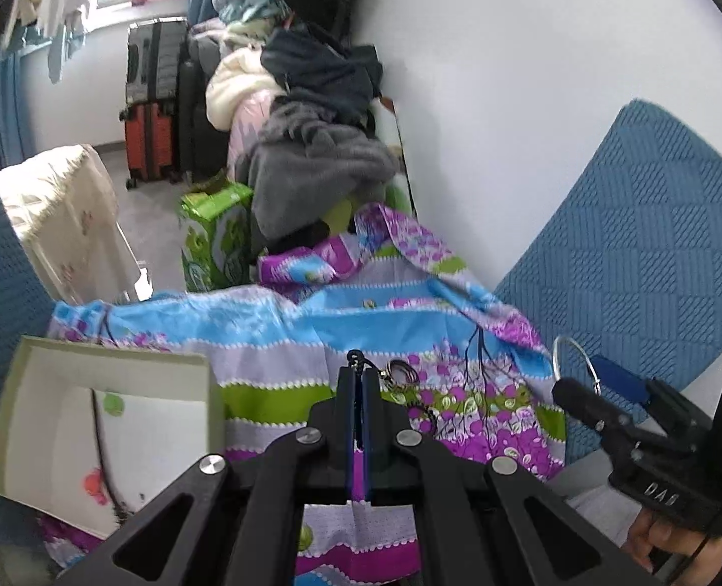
does the spot at pixel (104, 335) exceed 60 cm in distance from the camera nope
How far from the camera would you say the spot at pixel (406, 58) is? approx. 77.0 cm
depth of the spot at pixel (458, 465) approx. 6.7 cm
How far away does the spot at pixel (617, 330) sit from the point where this was shot? approx. 32.3 cm
Which one is farther, camera-wise: the spot at pixel (461, 455) or the spot at pixel (402, 328)? the spot at pixel (402, 328)
How far into the scene is the spot at pixel (557, 274), counting from the camera? approx. 41.6 cm
